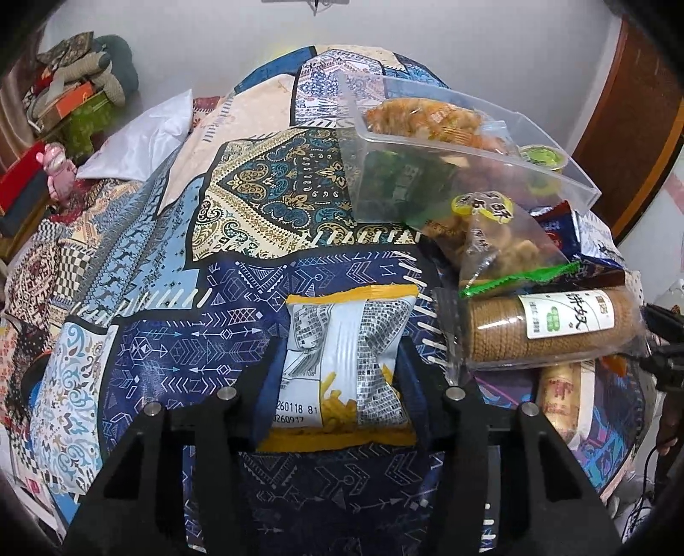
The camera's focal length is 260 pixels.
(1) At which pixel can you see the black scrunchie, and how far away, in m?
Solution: The camera can't see the black scrunchie from here.
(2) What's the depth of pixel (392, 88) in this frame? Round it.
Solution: 0.22 m
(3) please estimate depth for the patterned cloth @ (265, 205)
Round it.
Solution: 0.19 m
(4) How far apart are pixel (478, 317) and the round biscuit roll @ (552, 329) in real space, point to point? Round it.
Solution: 0.04 m
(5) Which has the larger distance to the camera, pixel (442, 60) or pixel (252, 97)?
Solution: pixel (442, 60)
